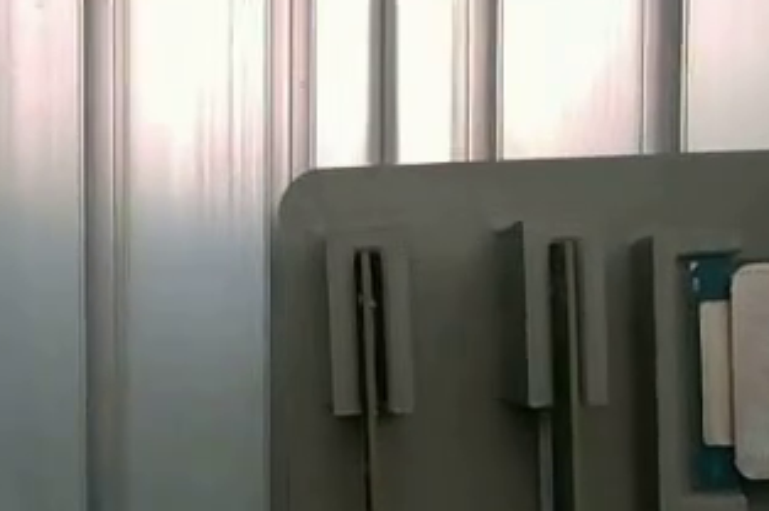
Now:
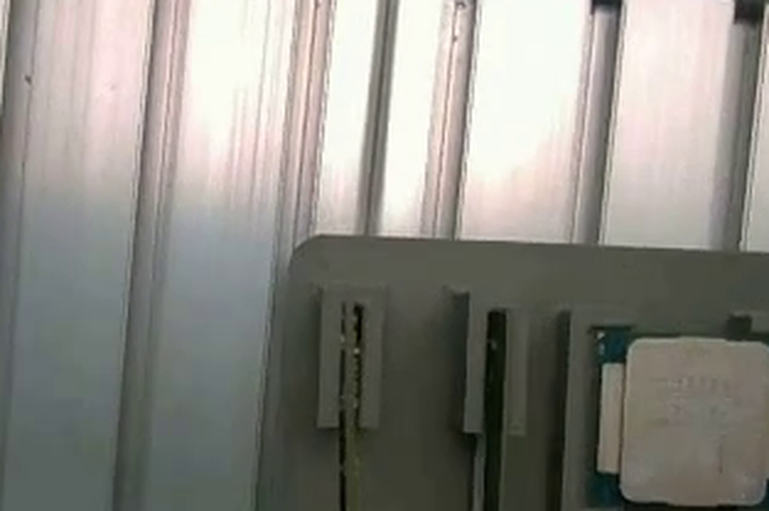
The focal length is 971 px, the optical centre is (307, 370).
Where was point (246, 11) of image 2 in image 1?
out of view
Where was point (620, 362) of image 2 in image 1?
[722, 299]
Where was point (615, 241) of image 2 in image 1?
[701, 148]
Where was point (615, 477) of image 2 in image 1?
[728, 450]
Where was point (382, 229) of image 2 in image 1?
[399, 162]
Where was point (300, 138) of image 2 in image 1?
[287, 60]
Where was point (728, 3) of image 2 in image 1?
out of view
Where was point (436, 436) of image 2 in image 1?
[487, 417]
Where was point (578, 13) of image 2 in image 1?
out of view
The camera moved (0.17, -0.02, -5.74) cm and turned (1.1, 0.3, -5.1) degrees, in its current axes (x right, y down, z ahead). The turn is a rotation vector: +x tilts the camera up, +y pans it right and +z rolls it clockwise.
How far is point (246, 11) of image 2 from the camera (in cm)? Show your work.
In image 1: out of view, so can't triangulate
Depth by eye ≈ 26.4 cm
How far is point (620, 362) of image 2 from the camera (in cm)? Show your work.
In image 1: (722, 299)
Lens distortion: small
Without the rotation = (722, 299) rotated by (-1.1, -0.3, 5.1) degrees = (719, 355)
Disparity in x = 719 - 620 = 99 px
Pixels from centre = 719 - 307 = 412 px
Depth = (focal length * move right - pixels from centre * move ahead) / disparity = (971 * 0.17 - 412 * (-5.74)) / 99 = (165.07 - (-2364.88)) / 99 = 2529.95 / 99 = 25.6 cm
